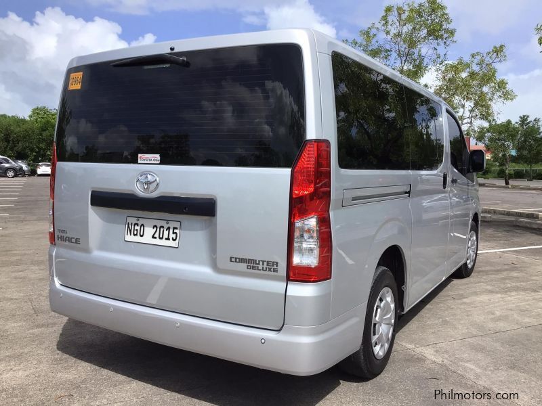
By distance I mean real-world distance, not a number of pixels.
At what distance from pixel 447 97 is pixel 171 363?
20.1 meters

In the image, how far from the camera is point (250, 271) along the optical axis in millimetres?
2676

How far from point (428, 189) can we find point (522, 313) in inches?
75.0

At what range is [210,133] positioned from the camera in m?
2.81

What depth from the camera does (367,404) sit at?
303 cm

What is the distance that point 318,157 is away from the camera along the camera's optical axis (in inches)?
102

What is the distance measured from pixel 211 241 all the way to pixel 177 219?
265mm

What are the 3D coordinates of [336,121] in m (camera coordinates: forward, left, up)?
(2.78, -0.37, 0.46)

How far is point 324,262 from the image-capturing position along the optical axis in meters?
2.63

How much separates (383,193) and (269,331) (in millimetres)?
1246

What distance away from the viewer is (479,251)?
343 inches

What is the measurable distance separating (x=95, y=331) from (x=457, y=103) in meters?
20.8

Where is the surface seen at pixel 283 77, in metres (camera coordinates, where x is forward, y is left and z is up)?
(2.65, -0.07, 0.68)

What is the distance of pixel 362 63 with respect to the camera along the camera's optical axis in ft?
10.4

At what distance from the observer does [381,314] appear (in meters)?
3.43

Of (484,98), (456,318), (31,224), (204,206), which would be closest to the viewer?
(204,206)

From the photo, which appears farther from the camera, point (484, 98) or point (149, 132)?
point (484, 98)

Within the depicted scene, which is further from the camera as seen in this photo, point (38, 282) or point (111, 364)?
point (38, 282)

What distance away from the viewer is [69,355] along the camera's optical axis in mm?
3713

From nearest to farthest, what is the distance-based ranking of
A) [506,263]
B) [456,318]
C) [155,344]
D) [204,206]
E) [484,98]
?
[204,206], [155,344], [456,318], [506,263], [484,98]

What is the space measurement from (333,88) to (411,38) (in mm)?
18290

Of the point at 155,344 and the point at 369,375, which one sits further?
the point at 155,344

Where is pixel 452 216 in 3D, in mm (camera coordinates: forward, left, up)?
(5148, -1898, -138)
